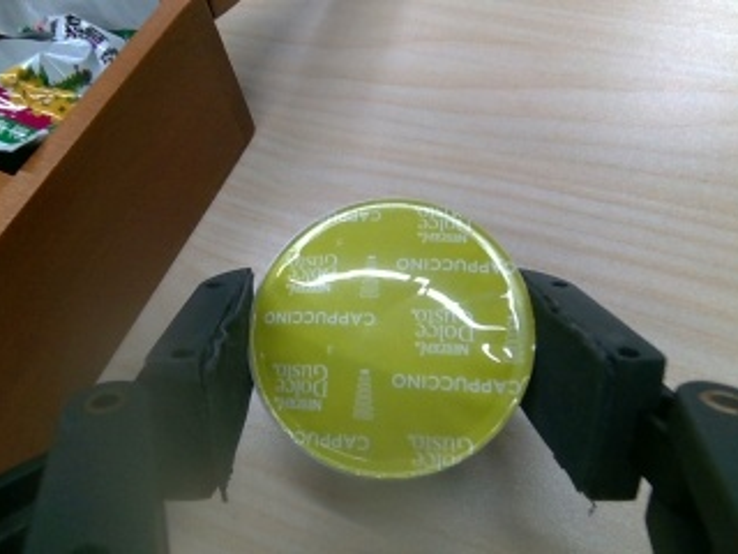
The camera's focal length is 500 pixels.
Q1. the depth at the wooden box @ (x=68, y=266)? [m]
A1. It's roughly 0.111 meters from the lens.

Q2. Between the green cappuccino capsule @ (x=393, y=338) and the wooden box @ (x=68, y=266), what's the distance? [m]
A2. I get 0.081 meters.

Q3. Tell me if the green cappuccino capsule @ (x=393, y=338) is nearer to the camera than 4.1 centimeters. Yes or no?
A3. no

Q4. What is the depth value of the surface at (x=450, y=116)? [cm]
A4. Estimated at 16.3 centimeters.

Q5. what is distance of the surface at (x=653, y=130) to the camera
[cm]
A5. Roughly 15.4 centimeters.

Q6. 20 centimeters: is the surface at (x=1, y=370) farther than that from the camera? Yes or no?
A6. no

